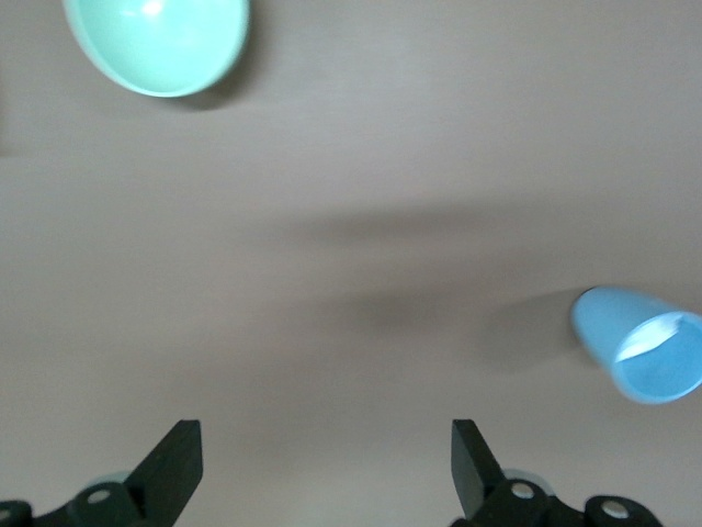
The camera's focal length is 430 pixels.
Question: What's the depth to the green bowl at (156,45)? [inches]
Answer: 14.4

Question: I need to point straight at the green bowl. How much left/right, how much up/down? [inches]
Answer: left by 6.4, up by 9.3

